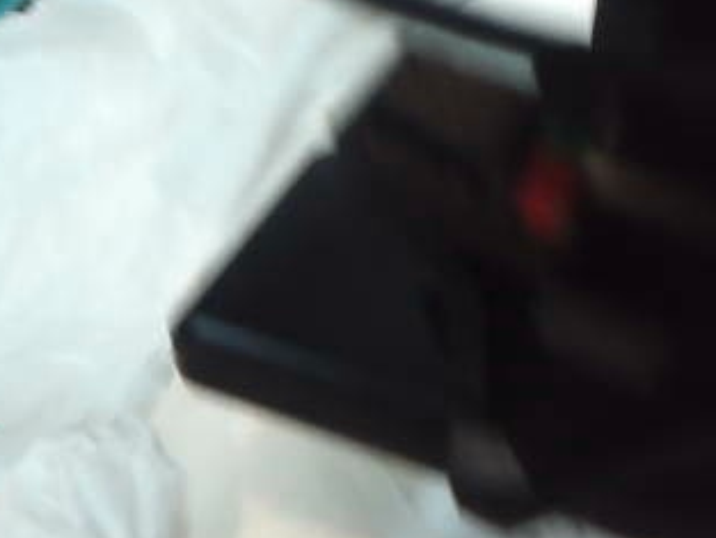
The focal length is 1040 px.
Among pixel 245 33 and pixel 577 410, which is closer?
pixel 577 410

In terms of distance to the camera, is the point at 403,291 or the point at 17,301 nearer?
the point at 403,291

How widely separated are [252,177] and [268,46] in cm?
5.3

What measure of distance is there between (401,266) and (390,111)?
0.09 meters

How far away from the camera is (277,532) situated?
27.6cm

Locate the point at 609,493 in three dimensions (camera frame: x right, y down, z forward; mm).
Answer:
(35, 31, 152)

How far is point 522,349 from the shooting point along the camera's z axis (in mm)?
140

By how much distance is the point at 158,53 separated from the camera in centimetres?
35.2

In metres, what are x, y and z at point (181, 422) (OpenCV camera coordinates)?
(-0.050, 0.044, 0.297)

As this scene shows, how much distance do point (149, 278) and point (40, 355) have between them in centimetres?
4.1

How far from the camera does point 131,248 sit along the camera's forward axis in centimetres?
32.4

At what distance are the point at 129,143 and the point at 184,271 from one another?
5.3cm

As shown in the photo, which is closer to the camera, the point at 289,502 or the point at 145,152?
the point at 289,502

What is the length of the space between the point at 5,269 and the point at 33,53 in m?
0.08

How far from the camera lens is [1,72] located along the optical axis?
1.149 feet

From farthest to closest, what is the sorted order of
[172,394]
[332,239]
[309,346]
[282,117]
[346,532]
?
[282,117], [172,394], [346,532], [332,239], [309,346]

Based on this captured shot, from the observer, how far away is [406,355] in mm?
179

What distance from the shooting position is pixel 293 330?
186 mm

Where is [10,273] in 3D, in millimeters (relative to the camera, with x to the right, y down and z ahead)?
(-112, 2, 327)

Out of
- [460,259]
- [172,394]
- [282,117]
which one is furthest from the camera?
[282,117]

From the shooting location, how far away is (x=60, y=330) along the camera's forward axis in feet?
1.03

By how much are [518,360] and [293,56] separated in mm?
225

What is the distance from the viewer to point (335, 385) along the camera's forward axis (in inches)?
6.98
